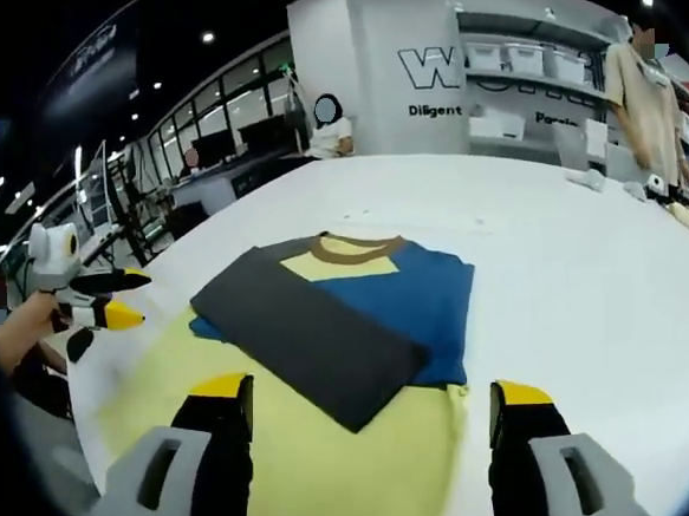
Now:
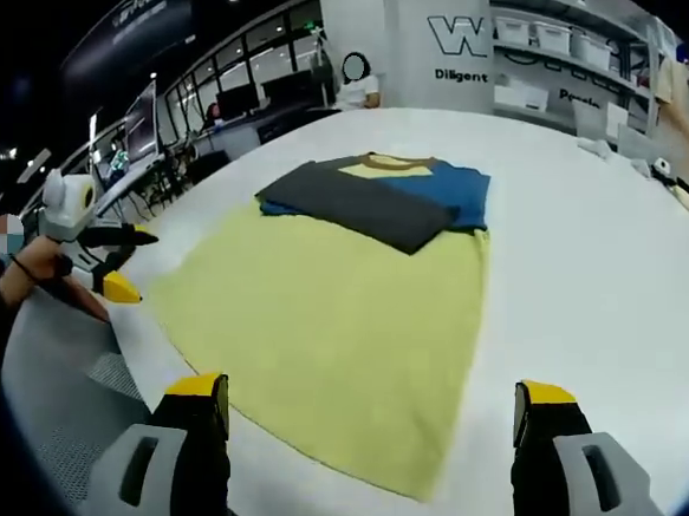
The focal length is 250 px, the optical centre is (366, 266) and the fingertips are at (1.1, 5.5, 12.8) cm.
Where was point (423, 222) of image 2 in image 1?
[375, 380]
